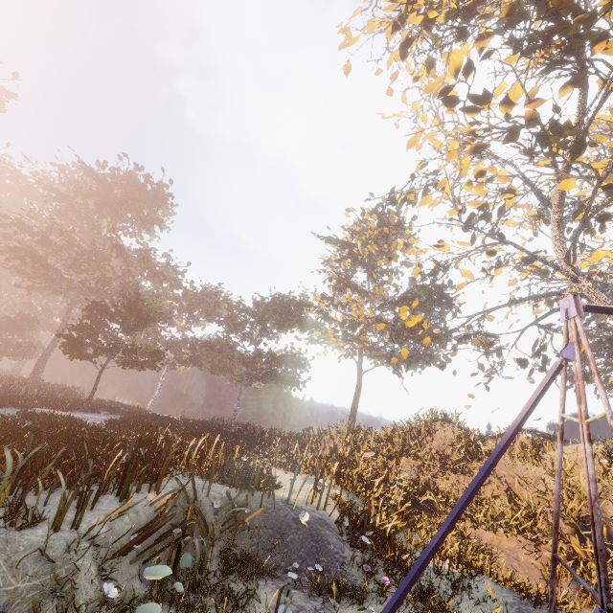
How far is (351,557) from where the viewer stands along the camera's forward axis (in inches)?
296

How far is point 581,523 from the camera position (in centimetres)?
1107

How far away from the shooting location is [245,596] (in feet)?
19.3

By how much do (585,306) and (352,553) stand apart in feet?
25.8

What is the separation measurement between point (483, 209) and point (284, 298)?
31688 mm

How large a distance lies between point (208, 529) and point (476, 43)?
20955 mm

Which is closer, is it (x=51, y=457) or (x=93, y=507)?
(x=93, y=507)

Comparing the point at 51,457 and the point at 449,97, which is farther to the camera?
the point at 449,97

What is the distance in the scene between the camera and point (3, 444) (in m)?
7.61

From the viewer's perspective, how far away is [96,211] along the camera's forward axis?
33781mm

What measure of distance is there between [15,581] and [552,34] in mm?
20857

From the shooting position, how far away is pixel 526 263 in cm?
2216

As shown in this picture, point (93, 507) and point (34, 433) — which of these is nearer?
point (93, 507)

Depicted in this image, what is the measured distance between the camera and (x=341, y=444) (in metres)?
19.3

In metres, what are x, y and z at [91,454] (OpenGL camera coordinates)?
(-5.97, -4.11, -8.51)

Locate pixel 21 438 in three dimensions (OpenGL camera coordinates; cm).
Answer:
(-851, -393, -915)

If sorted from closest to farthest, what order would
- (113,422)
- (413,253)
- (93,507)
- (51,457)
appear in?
(93,507) < (51,457) < (113,422) < (413,253)

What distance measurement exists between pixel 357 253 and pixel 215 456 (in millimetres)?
34436

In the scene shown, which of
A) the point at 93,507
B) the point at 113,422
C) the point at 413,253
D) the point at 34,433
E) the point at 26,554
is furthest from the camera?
the point at 413,253

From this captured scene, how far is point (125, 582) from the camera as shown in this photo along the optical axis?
213 inches

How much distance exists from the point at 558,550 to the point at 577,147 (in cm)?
1714

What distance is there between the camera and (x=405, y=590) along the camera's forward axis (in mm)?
4246

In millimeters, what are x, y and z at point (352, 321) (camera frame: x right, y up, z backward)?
(5338, -1706, -35219)
